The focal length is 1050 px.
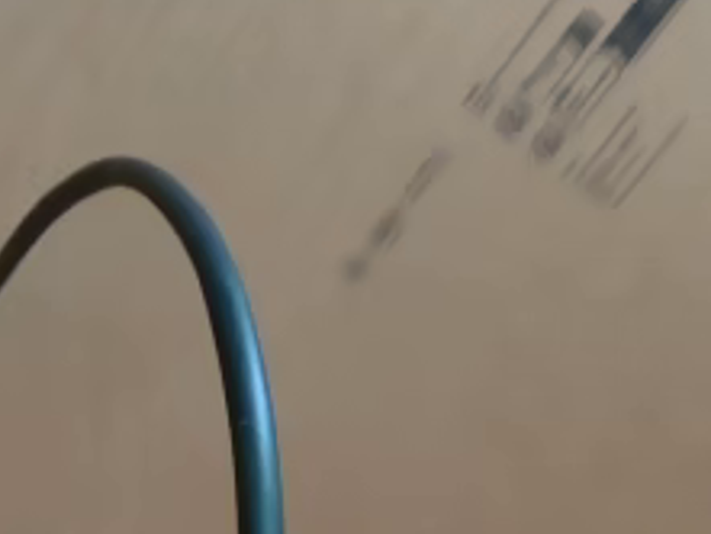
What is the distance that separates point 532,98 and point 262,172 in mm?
135

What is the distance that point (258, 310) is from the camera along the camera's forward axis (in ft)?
1.649

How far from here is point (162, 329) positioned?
0.489 meters

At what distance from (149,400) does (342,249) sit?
0.119 metres

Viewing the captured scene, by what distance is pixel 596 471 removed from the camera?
0.633 m

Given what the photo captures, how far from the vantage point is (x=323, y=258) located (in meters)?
0.503

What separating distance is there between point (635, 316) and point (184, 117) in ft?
0.930

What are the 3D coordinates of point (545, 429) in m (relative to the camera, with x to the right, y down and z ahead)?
(0.107, 0.093, 0.604)

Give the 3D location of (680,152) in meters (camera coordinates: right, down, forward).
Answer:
(0.166, -0.058, 0.550)

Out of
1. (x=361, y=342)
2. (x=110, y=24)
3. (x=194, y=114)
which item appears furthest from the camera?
(x=361, y=342)

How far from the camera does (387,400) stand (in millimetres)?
554

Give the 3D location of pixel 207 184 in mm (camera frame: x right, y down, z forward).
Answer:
(-67, -36, 464)

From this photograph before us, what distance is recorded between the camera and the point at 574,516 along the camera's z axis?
0.643 metres

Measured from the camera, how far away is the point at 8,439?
0.486 m

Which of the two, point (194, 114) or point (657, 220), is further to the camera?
point (657, 220)

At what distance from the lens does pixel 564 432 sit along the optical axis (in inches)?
24.02

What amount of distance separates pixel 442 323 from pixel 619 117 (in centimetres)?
13.5

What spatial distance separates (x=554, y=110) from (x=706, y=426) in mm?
247

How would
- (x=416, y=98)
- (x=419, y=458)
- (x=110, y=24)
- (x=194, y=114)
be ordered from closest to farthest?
(x=110, y=24) → (x=194, y=114) → (x=416, y=98) → (x=419, y=458)

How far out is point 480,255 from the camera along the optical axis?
53.4 centimetres

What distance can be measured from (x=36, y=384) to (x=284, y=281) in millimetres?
126

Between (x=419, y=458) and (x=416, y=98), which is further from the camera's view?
(x=419, y=458)
